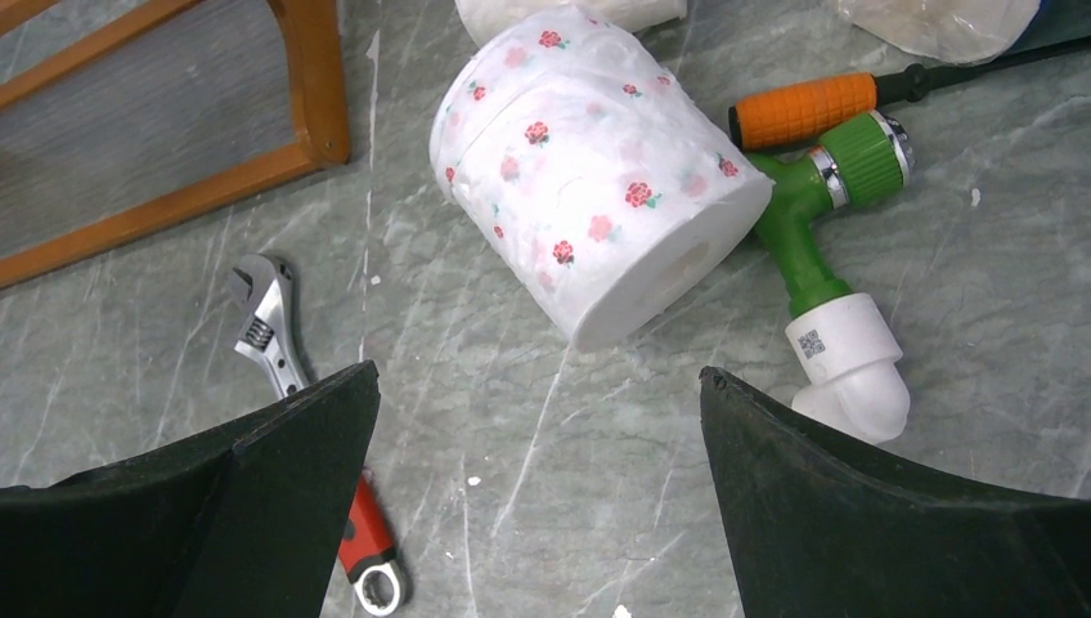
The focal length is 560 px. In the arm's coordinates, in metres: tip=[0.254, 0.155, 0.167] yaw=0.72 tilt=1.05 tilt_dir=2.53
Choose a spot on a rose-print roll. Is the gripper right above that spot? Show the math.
Rose-print roll: at (611, 193)
Going straight down, the gripper lands at: (659, 380)
Gap right in the image ≈ 0.006 m, after correcting for the viewing angle (in raw pixels, the point is left of the landing spot)
Gap up in the image ≈ 0.067 m
Image right, in the arm's axes = (cos(yaw), sin(yaw)) = (cos(0.72), sin(0.72)) = (0.752, 0.659)
Image up, in the arm's axes = (-sin(yaw), cos(yaw)) = (-0.659, 0.752)
Move = gap right × image right + gap up × image up = 0.006 × (0.752, 0.659) + 0.067 × (-0.659, 0.752) = (-0.040, 0.054) m
New position = tip + move = (0.254, 0.155) + (-0.040, 0.054) = (0.214, 0.209) m
Distance to move = √((-0.040)² + 0.054²) = 0.067 m
Lined up (within 0.02 m)? 0.067 ≥ 0.02, so no
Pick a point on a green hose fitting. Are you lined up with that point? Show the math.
Green hose fitting: at (853, 170)
Going straight down, the gripper lands at: (659, 380)
Gap right in the image ≈ 0.094 m
Gap up in the image ≈ 0.090 m
Image right, in the arm's axes = (cos(yaw), sin(yaw)) = (cos(0.72), sin(0.72)) = (0.752, 0.659)
Image up, in the arm's axes = (-sin(yaw), cos(yaw)) = (-0.659, 0.752)
Move = gap right × image right + gap up × image up = 0.094 × (0.752, 0.659) + 0.090 × (-0.659, 0.752) = (0.011, 0.130) m
New position = tip + move = (0.254, 0.155) + (0.011, 0.130) = (0.265, 0.285) m
Distance to move = √(0.011² + 0.130²) = 0.130 m
Lined up (within 0.02 m)? 0.130 ≥ 0.02, so no
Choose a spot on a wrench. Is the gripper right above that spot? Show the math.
Wrench: at (259, 280)
Going straight down, the gripper lands at: (659, 380)
Gap right in the image ≈ -0.267 m
Gap up in the image ≈ 0.067 m
Image right, in the arm's axes = (cos(yaw), sin(yaw)) = (cos(0.72), sin(0.72)) = (0.752, 0.659)
Image up, in the arm's axes = (-sin(yaw), cos(yaw)) = (-0.659, 0.752)
Move = gap right × image right + gap up × image up = -0.267 × (0.752, 0.659) + 0.067 × (-0.659, 0.752) = (-0.245, -0.126) m
New position = tip + move = (0.254, 0.155) + (-0.245, -0.126) = (0.009, 0.029) m
Distance to move = √((-0.245)² + (-0.126)²) = 0.276 m
Lined up (within 0.02 m)? 0.276 ≥ 0.02, so no
